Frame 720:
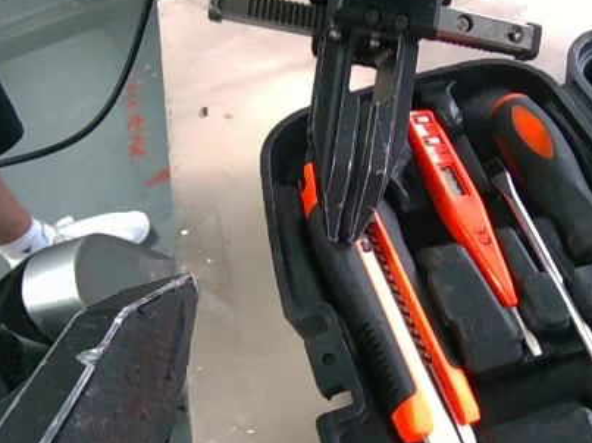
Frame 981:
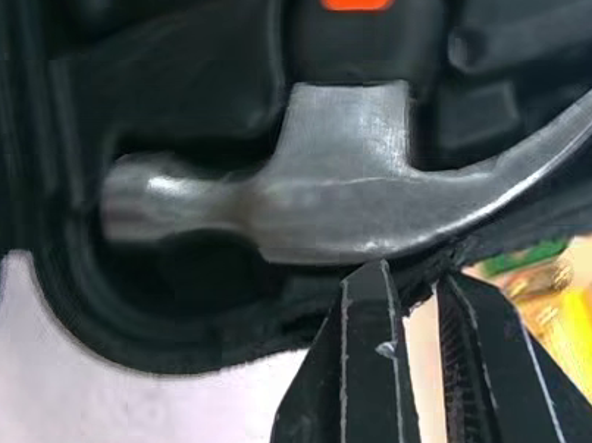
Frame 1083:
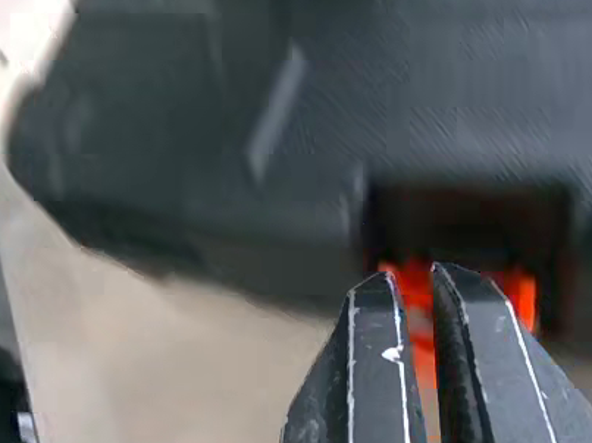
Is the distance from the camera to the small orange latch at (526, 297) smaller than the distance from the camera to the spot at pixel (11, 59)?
Yep

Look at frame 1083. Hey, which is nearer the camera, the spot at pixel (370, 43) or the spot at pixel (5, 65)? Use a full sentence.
Comparing the spot at pixel (370, 43) and the spot at pixel (5, 65), the smaller distance from the camera belongs to the spot at pixel (370, 43).

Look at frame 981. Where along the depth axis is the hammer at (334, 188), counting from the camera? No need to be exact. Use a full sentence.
The photo places the hammer at (334, 188) at a depth of 110 mm.

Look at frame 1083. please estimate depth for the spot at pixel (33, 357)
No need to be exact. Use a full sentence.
From the look of it, the spot at pixel (33, 357) is 188 mm from the camera.

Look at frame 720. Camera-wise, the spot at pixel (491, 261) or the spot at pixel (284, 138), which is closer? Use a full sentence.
Of the two, the spot at pixel (491, 261) and the spot at pixel (284, 138), the one nearest the camera is the spot at pixel (491, 261).

